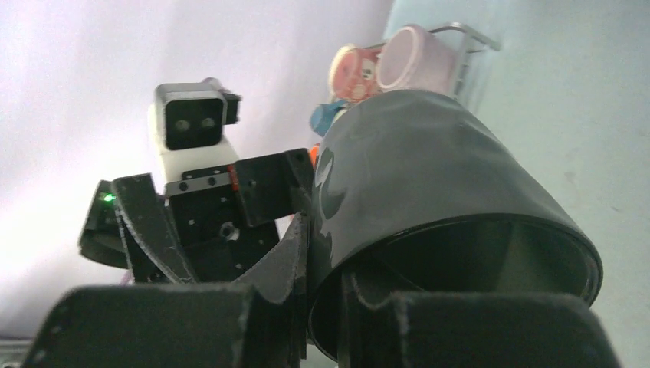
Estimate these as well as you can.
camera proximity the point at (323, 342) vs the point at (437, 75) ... the point at (323, 342)
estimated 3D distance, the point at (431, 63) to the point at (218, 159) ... 33 centimetres
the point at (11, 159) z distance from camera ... 61 centimetres
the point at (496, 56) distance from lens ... 48 centimetres
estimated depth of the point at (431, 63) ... 45 centimetres
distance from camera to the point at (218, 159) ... 25 centimetres
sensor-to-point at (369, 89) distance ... 53 centimetres
